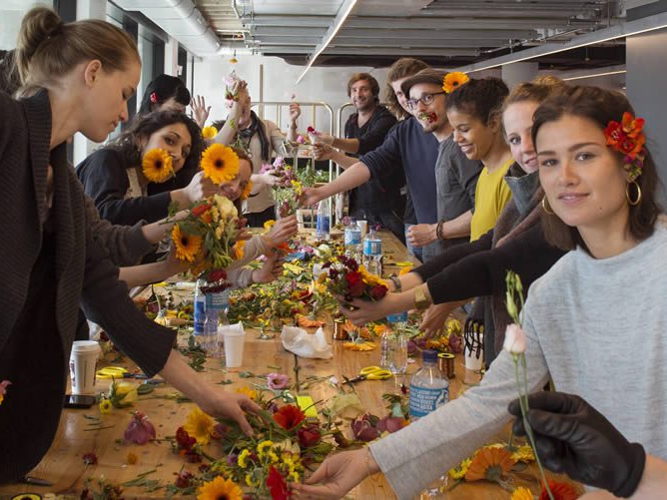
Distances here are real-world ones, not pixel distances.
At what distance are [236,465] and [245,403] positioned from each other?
0.22 meters

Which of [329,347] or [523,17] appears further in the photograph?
[523,17]

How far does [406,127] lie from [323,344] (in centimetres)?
290

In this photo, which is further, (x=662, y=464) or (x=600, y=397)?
(x=600, y=397)

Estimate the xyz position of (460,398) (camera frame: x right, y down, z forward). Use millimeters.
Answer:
(259, 303, 1683)

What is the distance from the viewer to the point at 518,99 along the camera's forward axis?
2626 mm

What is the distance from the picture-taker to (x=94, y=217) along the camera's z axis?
286cm

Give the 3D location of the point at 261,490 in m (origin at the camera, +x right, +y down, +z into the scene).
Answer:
(-0.15, 0.49, 1.69)

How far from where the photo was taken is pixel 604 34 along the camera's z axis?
185 inches

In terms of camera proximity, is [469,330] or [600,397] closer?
[600,397]

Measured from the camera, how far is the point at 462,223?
424 cm

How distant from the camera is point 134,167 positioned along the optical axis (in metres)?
3.92

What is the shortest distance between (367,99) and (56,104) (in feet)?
18.2

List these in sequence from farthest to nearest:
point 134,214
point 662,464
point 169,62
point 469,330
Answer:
point 169,62, point 134,214, point 469,330, point 662,464

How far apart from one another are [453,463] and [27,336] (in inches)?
39.6

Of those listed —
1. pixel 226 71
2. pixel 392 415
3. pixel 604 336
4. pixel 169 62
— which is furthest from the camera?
pixel 226 71

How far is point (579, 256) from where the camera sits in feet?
5.44

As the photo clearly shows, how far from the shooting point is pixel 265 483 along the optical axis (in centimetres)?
170

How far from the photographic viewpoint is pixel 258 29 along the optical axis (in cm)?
941

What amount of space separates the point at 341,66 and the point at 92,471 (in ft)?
46.9

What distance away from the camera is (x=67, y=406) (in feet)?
7.38

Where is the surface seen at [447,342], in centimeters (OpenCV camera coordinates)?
(40, 33, 291)

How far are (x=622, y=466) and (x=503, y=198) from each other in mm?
2409
